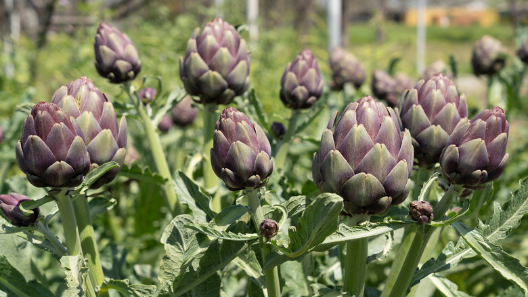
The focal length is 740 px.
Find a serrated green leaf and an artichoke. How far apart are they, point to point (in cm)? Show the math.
Serrated green leaf: at (312, 226), depth: about 67.3 cm
Artichoke: at (365, 158), depth: about 65.6 cm
Difference in the image plane: about 7.7 cm
Depth difference = 67.3 - 65.6 = 1.7 cm
Distance = sqrt(difference in the image plane^2 + depth difference^2) = sqrt(7.7^2 + 1.7^2) = 7.9 cm
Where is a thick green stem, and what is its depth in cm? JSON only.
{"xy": [156, 151], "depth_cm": 97.0}
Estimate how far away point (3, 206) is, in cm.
72.3
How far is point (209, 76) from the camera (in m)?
0.883
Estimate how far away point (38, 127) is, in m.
0.672
